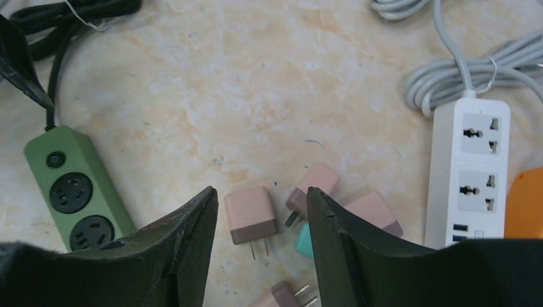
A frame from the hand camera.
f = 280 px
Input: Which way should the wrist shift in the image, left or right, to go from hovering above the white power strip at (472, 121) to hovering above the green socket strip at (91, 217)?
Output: Left.
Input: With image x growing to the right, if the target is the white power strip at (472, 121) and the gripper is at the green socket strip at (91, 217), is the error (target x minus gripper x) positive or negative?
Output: Positive.
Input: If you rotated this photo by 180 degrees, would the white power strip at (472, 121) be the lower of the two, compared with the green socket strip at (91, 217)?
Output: Yes.
